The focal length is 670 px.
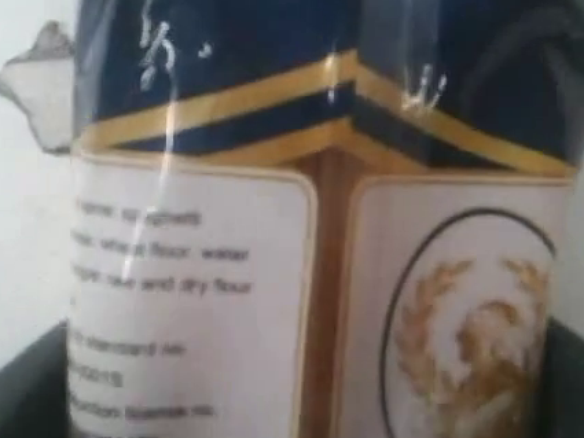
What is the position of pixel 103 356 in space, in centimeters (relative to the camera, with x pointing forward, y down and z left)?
(7.5, 1.5, 2.1)

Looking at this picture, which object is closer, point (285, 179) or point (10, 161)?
point (285, 179)

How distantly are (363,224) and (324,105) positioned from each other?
0.014m

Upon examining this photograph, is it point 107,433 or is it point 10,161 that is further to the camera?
point 10,161

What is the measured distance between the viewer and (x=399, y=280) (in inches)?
3.02

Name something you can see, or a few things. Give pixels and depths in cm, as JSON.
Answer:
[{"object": "noodle pack", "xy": [329, 298], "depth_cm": 7.6}]

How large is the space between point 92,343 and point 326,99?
3.7 centimetres

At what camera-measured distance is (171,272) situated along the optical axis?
2.86 inches

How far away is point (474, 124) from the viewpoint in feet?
0.247

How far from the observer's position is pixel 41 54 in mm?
119

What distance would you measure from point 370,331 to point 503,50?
35mm

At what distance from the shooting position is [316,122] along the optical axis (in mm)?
71

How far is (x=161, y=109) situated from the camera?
0.069m

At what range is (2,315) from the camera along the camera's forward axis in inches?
4.86

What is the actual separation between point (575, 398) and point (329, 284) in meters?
0.039

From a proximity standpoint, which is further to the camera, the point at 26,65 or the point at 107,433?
the point at 26,65

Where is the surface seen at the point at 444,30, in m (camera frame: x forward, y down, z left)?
(0.072, -0.020, -0.016)

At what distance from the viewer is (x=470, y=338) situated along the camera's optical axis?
0.262ft
